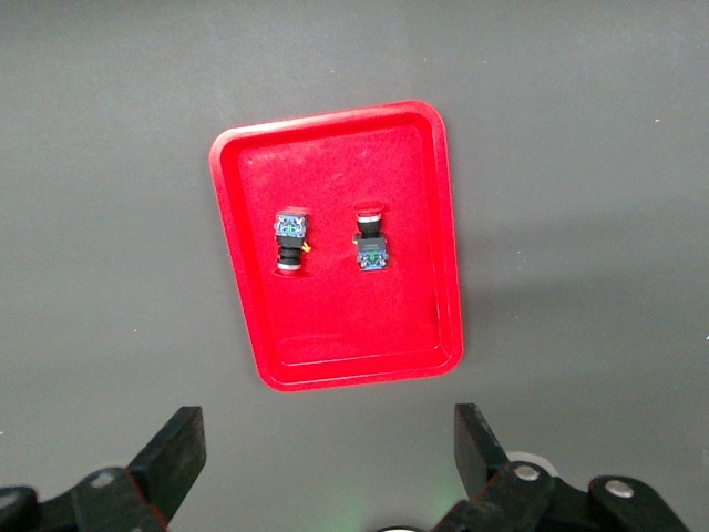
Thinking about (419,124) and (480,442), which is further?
(419,124)

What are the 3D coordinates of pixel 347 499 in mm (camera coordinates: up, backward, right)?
(-346, -646, -16)

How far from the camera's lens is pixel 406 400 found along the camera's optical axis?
59.5 centimetres

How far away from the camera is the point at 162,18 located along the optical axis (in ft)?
1.529

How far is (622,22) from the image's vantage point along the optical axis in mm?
456

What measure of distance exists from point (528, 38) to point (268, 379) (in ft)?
1.665

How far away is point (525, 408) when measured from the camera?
0.593 metres

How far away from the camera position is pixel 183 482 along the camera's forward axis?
13.5 cm

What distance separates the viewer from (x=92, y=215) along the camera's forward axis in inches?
20.88

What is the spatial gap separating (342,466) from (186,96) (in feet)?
1.756

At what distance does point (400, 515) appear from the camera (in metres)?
0.652

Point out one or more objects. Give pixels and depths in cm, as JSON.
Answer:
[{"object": "red tray", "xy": [428, 321], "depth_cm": 55.8}]

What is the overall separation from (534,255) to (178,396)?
20.28 inches

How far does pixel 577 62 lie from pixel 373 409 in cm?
49.4

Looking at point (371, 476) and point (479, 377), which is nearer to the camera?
point (479, 377)

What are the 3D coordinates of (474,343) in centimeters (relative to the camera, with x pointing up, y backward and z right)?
(-9.6, -56.7, 15.4)

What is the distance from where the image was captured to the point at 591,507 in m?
0.097

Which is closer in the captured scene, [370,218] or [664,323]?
[370,218]
